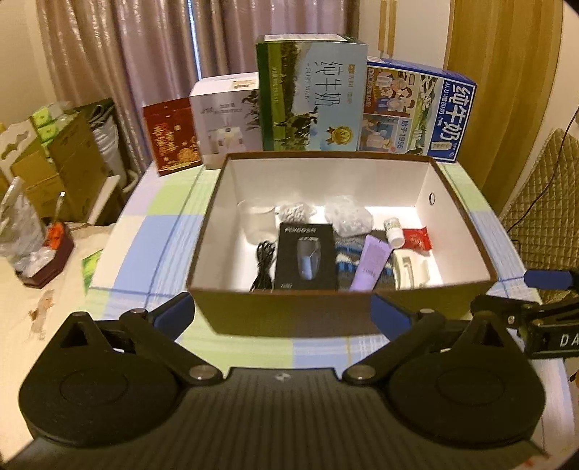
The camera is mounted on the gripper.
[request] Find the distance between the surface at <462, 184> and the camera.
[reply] 51.3 centimeters
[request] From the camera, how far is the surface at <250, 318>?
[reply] 27.2 centimeters
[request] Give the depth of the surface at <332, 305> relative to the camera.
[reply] 24.5 centimeters
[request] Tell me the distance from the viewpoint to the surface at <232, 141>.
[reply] 51.8 centimeters
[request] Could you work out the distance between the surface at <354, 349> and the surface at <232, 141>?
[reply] 43.5 centimeters
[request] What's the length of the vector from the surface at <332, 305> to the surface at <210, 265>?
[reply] 15.4 centimeters
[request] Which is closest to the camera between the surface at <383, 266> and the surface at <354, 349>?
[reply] the surface at <354, 349>
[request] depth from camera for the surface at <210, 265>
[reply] 31.6 centimeters
